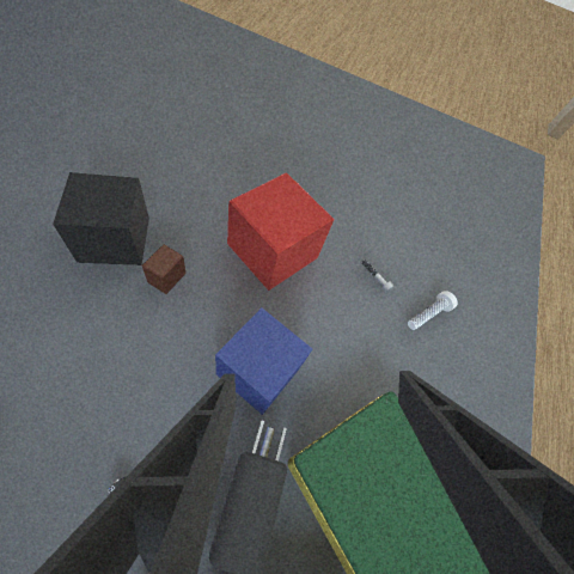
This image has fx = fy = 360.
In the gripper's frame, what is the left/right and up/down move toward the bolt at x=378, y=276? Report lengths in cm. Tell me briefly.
Roughly 6.1 cm right and 0.9 cm up.

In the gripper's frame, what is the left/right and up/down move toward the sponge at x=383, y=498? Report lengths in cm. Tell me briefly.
Roughly 3.9 cm right and 8.5 cm down.

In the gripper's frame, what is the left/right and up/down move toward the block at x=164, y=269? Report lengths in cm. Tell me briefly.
Roughly 8.9 cm left and 2.3 cm up.

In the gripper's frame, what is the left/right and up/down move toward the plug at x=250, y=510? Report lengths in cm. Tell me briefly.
Roughly 2.7 cm left and 7.5 cm down.

